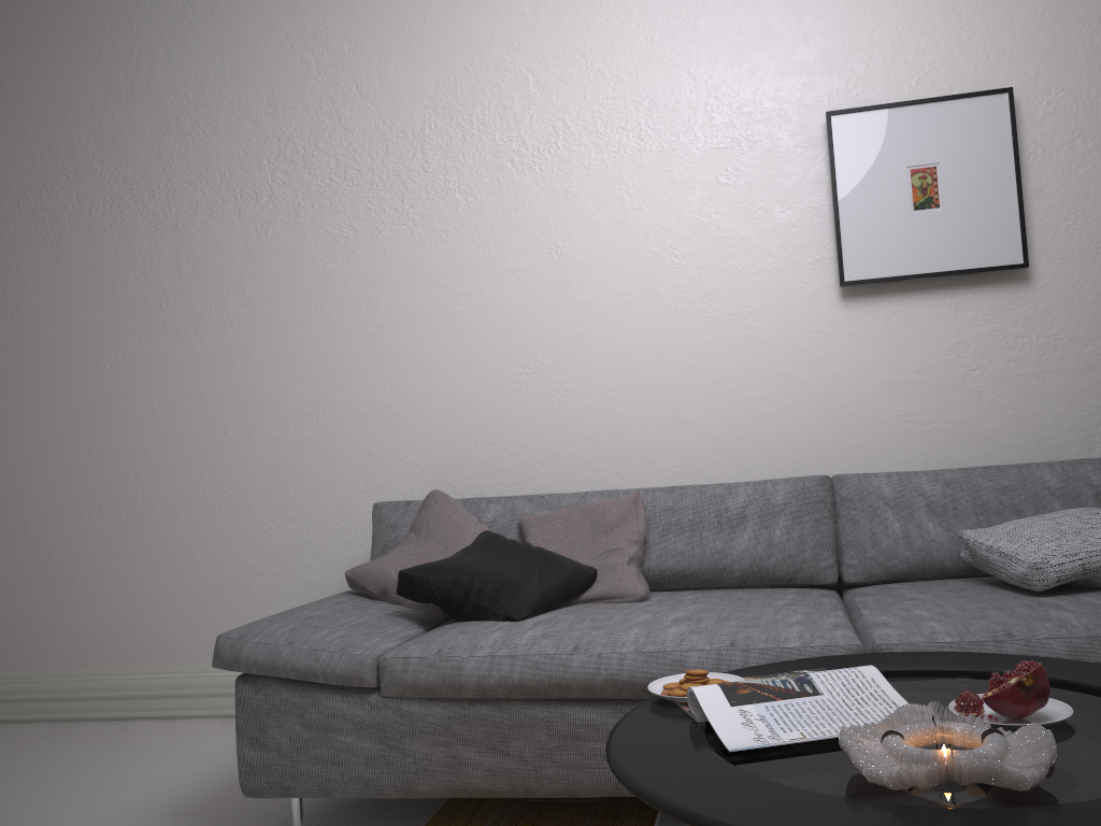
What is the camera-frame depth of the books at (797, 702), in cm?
151.6
